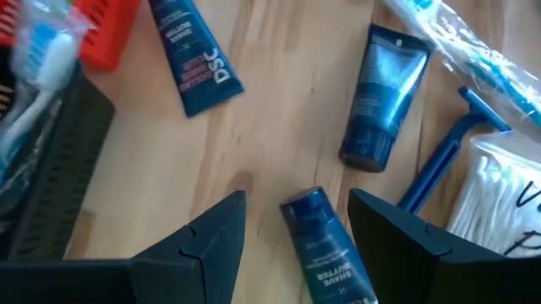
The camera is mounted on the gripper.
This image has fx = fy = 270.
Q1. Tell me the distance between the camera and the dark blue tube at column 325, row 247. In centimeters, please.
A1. It's about 15.6 centimeters away.

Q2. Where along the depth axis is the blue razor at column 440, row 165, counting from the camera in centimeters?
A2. Looks like 17.0 centimeters.

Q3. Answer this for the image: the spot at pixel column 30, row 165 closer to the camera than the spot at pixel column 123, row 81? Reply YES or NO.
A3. YES

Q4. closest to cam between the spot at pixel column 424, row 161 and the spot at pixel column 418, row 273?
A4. The spot at pixel column 418, row 273 is the nearer one.

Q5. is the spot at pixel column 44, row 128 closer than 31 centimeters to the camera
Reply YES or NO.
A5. YES

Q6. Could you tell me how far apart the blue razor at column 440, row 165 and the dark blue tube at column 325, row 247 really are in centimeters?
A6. About 8.9 centimeters, straight-line.

